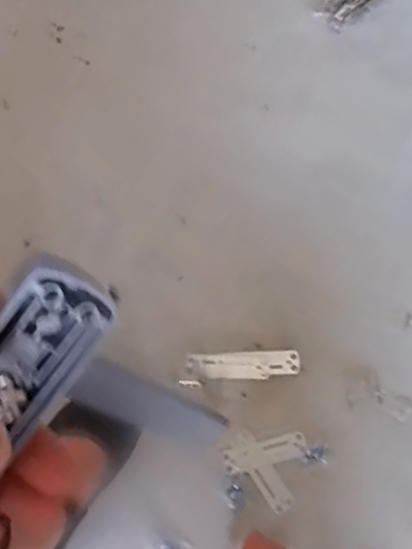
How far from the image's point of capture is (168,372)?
681 millimetres

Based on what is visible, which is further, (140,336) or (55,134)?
(55,134)

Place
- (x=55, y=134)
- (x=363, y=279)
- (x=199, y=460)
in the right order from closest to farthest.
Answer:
(x=199, y=460)
(x=363, y=279)
(x=55, y=134)

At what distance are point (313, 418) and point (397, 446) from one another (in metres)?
0.095

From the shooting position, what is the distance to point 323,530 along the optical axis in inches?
24.72

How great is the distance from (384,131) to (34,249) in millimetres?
475

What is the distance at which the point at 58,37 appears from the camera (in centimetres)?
85.3

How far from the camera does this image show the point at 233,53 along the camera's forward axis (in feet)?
2.738

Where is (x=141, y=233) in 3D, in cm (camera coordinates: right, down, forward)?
(-7.8, -4.9, 72.5)

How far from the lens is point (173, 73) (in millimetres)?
818

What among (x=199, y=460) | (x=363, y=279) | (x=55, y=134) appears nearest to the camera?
(x=199, y=460)

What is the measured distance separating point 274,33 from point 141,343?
1.537ft

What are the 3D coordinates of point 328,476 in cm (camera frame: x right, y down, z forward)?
(13.4, 22.3, 64.6)

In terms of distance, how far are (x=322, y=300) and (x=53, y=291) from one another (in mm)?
572

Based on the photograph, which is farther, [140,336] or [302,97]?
[302,97]

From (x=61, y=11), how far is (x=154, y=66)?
0.567 feet

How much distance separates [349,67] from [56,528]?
67.4 cm

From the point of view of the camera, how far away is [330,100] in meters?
0.808

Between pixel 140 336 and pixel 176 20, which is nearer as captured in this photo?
pixel 140 336

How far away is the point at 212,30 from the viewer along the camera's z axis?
847 mm

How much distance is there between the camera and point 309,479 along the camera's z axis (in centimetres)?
64.5

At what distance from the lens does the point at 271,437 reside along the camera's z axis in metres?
0.659

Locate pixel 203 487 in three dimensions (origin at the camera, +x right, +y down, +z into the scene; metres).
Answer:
(-0.002, 0.233, 0.641)
